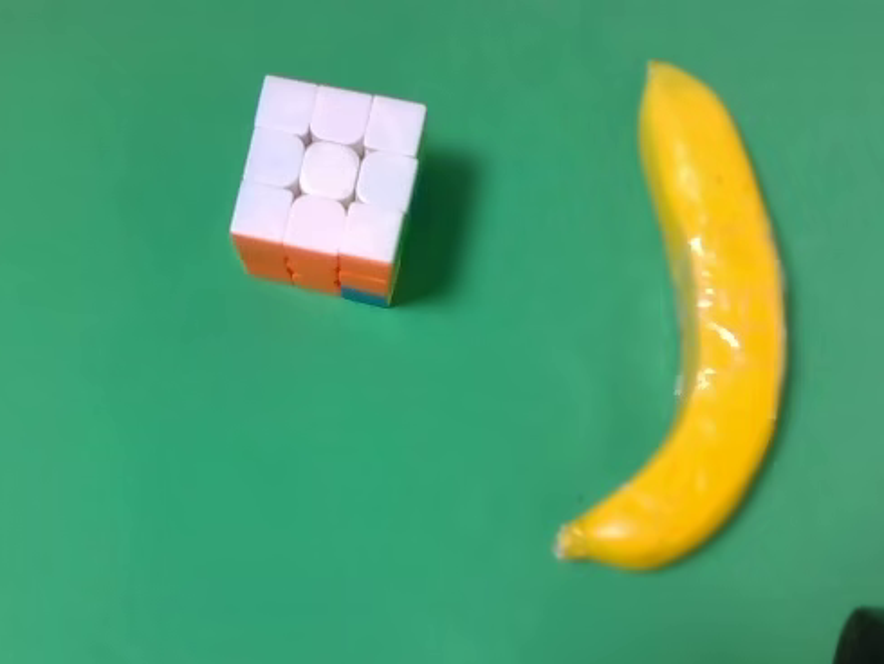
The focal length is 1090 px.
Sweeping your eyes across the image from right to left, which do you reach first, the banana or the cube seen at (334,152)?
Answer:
the banana
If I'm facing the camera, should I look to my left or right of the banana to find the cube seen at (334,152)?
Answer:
right
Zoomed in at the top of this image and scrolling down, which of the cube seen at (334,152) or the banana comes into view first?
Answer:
the cube
